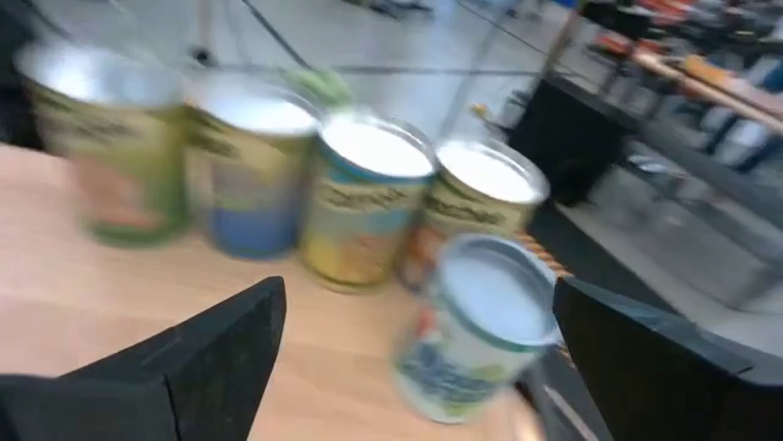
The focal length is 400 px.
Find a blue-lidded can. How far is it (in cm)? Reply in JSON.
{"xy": [257, 123], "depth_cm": 20.5}
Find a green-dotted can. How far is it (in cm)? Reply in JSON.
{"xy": [107, 98], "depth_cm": 18.2}
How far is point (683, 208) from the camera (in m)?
2.34
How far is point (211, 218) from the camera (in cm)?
24.9
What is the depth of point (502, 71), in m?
4.04
